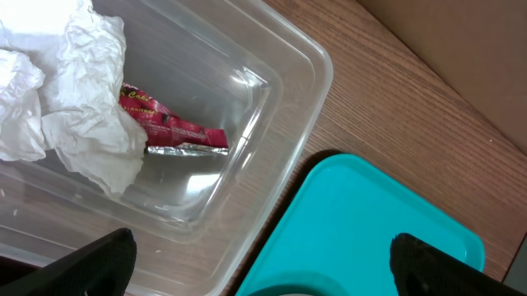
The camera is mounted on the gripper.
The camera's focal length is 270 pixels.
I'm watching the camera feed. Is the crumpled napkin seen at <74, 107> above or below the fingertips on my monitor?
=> above
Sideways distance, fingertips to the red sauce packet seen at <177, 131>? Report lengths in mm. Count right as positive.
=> -70
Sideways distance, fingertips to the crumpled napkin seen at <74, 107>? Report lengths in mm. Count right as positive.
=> -138
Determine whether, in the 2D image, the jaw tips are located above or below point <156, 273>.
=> above
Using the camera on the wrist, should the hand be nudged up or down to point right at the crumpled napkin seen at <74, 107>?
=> up
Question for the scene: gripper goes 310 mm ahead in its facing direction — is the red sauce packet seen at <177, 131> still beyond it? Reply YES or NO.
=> NO
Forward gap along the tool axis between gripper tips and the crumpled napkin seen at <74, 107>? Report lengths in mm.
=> 116
